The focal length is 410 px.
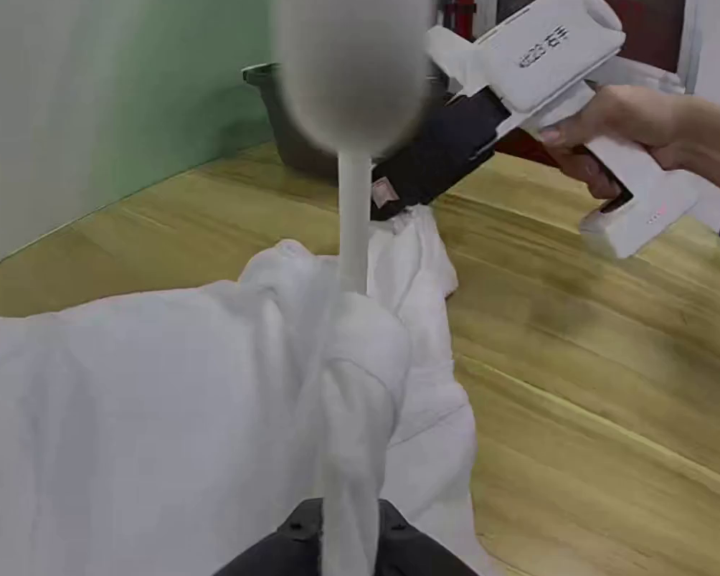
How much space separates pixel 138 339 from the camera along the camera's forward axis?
254mm

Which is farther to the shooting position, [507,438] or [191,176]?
[191,176]

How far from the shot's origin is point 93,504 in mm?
151

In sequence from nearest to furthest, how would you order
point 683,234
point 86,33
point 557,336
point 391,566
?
1. point 391,566
2. point 557,336
3. point 86,33
4. point 683,234

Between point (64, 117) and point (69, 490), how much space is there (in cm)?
49.1

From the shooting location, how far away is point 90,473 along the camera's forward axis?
0.542 ft

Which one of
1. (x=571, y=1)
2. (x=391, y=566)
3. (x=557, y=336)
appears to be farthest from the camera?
(x=557, y=336)

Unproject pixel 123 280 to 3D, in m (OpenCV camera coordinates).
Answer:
(-0.227, -0.012, 0.353)

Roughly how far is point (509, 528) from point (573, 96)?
255 mm

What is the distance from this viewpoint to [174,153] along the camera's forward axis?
59.2cm

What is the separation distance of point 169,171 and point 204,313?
1.414 ft

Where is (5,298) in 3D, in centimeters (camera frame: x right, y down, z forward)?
(-38.2, 0.1, 33.3)

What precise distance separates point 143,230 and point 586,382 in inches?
18.67

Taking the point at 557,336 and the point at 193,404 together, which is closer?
the point at 193,404

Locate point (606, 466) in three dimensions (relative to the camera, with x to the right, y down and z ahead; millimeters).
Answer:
(145, 100, 195)

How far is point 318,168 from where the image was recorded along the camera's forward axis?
532 millimetres

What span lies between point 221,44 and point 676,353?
739 mm

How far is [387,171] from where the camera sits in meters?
0.270

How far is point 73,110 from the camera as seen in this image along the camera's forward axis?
1.411ft

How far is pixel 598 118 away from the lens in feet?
0.739

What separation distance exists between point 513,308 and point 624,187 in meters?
0.129

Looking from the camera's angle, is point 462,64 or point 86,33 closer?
point 462,64

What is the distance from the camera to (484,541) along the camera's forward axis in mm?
163
